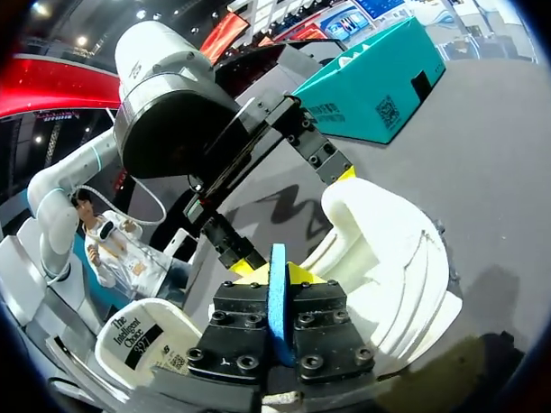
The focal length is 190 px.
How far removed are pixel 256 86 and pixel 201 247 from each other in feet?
7.222

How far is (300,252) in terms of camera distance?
267 mm

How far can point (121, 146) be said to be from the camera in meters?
0.074

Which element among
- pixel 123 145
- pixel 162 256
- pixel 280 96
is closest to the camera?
pixel 123 145

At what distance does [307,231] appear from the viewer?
0.287m

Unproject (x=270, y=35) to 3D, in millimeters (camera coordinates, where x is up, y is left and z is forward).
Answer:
(5131, 208, 4060)

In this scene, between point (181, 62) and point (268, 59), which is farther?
point (268, 59)

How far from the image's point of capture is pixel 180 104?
0.263 ft

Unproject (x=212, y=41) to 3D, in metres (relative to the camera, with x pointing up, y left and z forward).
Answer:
(4.851, 1.944, 3.887)

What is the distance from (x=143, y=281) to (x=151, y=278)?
6.4 centimetres

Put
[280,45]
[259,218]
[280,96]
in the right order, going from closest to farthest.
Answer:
[280,96] → [259,218] → [280,45]

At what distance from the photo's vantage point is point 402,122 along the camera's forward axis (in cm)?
24.3

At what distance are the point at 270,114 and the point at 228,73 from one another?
8.537 feet

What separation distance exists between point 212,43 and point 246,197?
6056mm

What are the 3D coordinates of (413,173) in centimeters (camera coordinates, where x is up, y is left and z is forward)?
(3.8, -16.9, 18.8)

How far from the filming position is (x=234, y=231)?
166mm

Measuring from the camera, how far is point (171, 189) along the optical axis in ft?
7.533

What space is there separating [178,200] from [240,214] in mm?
2107

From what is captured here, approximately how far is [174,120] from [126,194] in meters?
3.208

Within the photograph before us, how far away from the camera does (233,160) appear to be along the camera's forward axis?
140 mm

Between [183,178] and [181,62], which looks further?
[183,178]

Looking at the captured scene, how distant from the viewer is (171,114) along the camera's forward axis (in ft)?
0.264

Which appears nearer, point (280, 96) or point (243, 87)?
point (280, 96)
